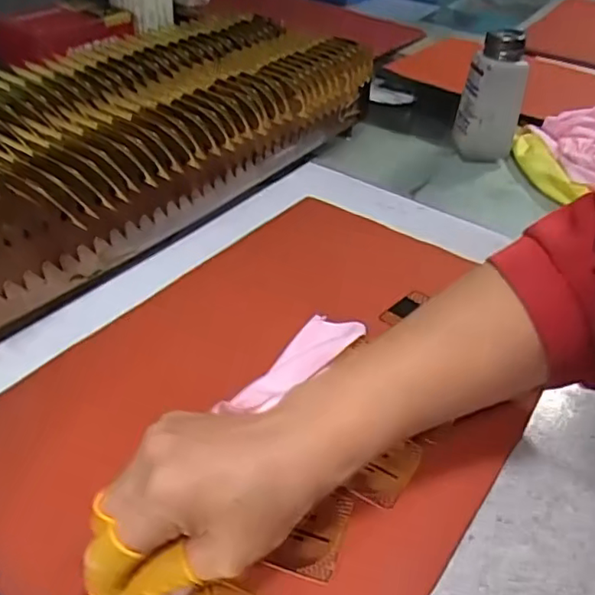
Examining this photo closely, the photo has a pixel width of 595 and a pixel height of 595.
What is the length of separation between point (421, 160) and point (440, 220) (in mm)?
117

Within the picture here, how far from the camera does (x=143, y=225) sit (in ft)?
1.534

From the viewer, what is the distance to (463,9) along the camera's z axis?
1.130 m

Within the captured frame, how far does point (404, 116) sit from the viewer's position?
0.792 metres

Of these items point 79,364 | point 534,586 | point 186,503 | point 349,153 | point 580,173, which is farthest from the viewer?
point 349,153

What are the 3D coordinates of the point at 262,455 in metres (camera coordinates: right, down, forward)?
(-0.015, 0.068, 0.260)

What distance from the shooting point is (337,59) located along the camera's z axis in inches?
23.62

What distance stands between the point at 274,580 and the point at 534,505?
0.151 metres

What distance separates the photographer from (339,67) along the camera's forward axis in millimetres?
608

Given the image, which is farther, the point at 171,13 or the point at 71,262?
the point at 171,13

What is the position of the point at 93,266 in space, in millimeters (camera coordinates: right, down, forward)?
(-146, -22, 440)

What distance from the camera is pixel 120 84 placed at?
1.685 ft

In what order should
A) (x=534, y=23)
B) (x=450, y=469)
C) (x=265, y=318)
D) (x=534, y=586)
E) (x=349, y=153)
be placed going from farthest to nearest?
(x=534, y=23) → (x=349, y=153) → (x=265, y=318) → (x=450, y=469) → (x=534, y=586)

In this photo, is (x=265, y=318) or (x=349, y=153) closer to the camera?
(x=265, y=318)

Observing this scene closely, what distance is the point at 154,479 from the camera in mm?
243

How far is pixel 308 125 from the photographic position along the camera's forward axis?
60.9cm

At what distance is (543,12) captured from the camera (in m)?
1.153

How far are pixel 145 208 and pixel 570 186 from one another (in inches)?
16.26

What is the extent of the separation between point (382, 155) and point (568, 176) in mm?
193

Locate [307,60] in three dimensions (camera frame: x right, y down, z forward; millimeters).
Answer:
(10, -223, 578)

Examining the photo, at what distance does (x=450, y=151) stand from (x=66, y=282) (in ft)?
1.520

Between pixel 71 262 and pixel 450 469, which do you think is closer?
pixel 450 469

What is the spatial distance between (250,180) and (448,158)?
0.253 metres
